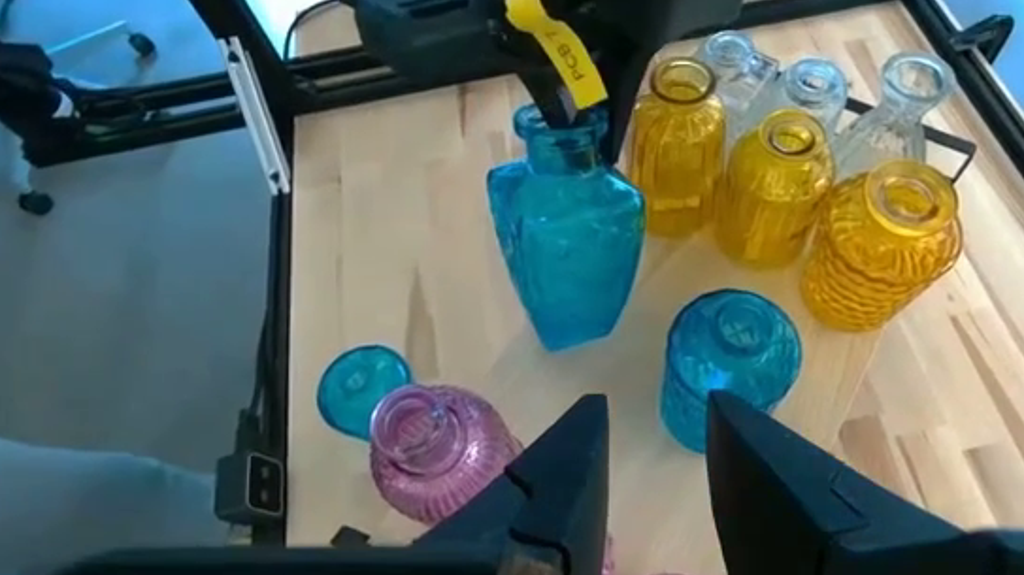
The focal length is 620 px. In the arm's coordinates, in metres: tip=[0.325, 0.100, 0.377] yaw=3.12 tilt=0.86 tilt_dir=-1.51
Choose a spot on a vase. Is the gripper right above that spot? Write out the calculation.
Vase: at (568, 208)
Where the gripper would land: (661, 570)
Offset right in the image ≈ -0.037 m
Offset up in the image ≈ 0.147 m
Image right, in the arm's axes = (cos(yaw), sin(yaw)) = (cos(3.12), sin(3.12)) = (-1.000, 0.022)
Image up, in the arm's axes = (-sin(yaw), cos(yaw)) = (-0.022, -1.000)
Move = offset right × image right + offset up × image up = -0.037 × (-1.000, 0.022) + 0.147 × (-0.022, -1.000) = (0.034, -0.148) m
Goal = tip + move = (0.325, 0.100) + (0.034, -0.148) = (0.359, -0.048) m
Length of the move = √(0.034² + (-0.148)²) = 0.152 m
Lined up (within 0.02 m)? 0.152 ≥ 0.02, so no
